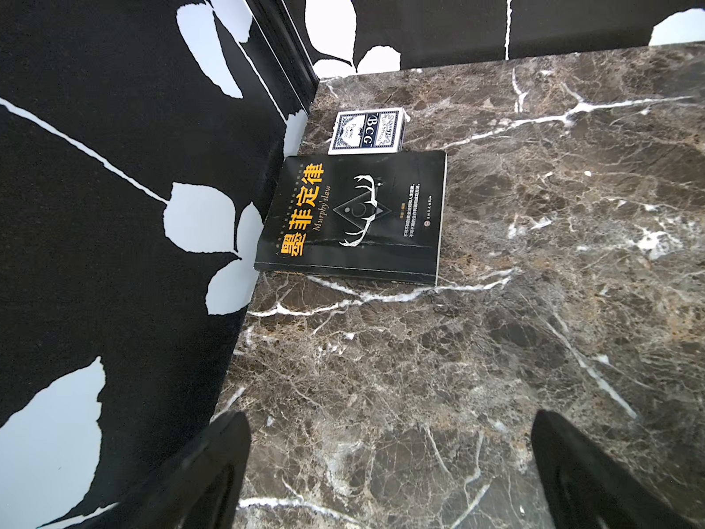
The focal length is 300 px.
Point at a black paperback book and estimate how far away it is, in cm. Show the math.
Position in the image: (356, 210)
Edges: (345, 276), (355, 155)
Span in pixels = sqrt((355 - 345)**2 + (276 - 155)**2) = 121 px
Physical span ~ 14.3 cm
Depth = focal length * physical span / span in pixels = 300 * 14.3 / 121 = 35.5 cm
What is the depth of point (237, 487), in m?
0.09
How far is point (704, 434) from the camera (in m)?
0.21
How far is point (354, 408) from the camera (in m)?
0.27
